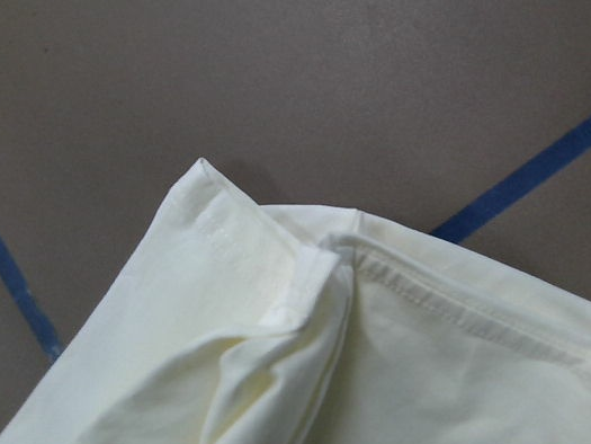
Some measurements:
Relative to the camera, the brown table at pixel (284,56) sits at a depth of 230 mm.
As the crow flies, the brown table at pixel (284,56) to pixel (300,186) is 59 mm.
From the lens, the rumpled cream shirt at pixel (419,384) is about 193 mm away.
Relative to the camera, pixel (467,378) sits at a depth of 190 mm.
Judging by eye, pixel (300,186) is 222 mm from the camera.
Of pixel (542,243) and pixel (125,153), the one farther from the camera is pixel (125,153).
From the rumpled cream shirt at pixel (419,384) to pixel (387,108) it is 111 mm.
The direct distance between pixel (542,243) and pixel (413,168) works out to 57 mm.
